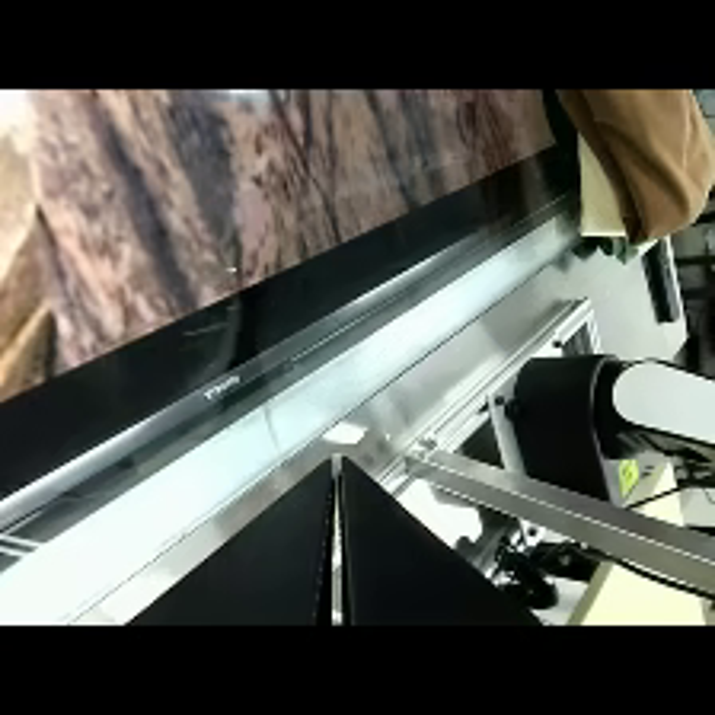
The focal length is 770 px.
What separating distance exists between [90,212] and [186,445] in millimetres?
134

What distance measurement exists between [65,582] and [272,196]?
0.252 m

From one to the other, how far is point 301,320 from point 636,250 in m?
0.473

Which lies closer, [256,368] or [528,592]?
[256,368]

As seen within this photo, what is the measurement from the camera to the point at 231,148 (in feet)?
1.471

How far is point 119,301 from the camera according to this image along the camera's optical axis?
0.389m

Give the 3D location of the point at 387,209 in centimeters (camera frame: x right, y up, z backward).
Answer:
(4.0, 11.8, -56.2)

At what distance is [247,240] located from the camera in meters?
0.457

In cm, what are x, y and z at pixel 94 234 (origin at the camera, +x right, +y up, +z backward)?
(-11.8, 6.7, -37.9)

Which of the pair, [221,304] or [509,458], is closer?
[221,304]

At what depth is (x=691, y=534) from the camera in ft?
1.234

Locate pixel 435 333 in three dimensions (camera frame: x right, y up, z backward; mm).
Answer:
(81, 29, -607)

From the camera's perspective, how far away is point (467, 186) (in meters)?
0.655

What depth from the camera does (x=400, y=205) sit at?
1.900 feet

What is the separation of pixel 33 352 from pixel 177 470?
0.102m

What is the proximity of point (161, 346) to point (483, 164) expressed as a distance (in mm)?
376

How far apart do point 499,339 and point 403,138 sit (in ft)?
0.675

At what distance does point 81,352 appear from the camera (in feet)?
1.222

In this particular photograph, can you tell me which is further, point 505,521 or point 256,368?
point 505,521

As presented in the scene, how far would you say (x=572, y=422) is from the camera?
2.038ft

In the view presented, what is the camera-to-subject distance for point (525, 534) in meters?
0.662
